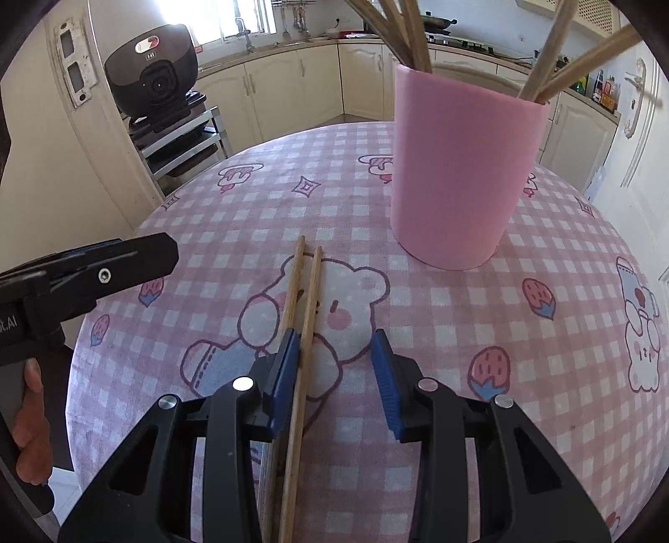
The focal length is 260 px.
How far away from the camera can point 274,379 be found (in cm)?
8.1

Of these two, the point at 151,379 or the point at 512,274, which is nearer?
the point at 151,379

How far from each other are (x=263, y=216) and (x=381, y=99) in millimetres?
1946

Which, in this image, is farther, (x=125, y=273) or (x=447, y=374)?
(x=447, y=374)

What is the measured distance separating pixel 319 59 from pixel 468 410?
2071 millimetres

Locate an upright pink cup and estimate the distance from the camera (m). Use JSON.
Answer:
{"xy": [462, 176], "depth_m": 0.098}

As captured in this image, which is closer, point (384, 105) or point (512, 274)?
point (512, 274)

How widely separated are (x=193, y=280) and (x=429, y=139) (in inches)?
6.49

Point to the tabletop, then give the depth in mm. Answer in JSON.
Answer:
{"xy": [460, 334], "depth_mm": 121}

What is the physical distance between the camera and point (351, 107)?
1.826 m

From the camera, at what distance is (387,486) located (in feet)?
0.267

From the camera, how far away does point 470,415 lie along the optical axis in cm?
6.5

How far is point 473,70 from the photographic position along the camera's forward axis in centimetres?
10.2

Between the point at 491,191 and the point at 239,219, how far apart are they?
0.175 metres

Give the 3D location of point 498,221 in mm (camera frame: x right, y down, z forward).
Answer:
(88, -27, 116)

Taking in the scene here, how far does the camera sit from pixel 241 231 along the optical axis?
0.605 feet

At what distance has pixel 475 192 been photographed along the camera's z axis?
10.2 centimetres

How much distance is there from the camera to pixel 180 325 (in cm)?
13.9

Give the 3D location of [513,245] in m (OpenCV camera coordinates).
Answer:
(0.129, -0.019, 0.153)
